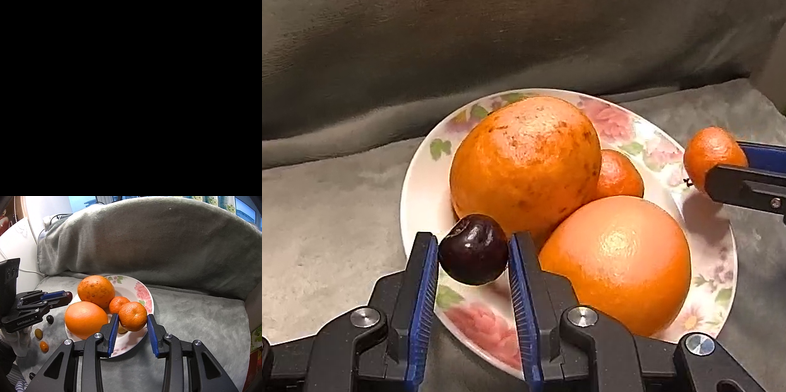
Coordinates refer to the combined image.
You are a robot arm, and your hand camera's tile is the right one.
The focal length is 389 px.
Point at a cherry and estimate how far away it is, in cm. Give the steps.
Position in the image: (473, 250)
Edge pixels: (450, 277), (501, 227)
Size in pixels = √((501 - 450)² + (277 - 227)²) = 71 px
Physical size ≈ 2.4 cm
Distance from the camera = focal length · physical size / size in pixels = 389 · 2.4 / 71 = 13.1 cm
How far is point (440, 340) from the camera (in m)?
0.155
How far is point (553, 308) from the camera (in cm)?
8.4
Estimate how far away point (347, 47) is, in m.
0.187
